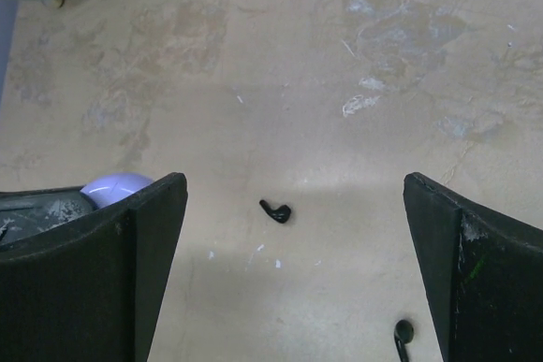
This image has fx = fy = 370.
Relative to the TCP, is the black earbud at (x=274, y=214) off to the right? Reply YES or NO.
NO.
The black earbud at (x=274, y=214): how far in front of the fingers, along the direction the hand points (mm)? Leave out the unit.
68
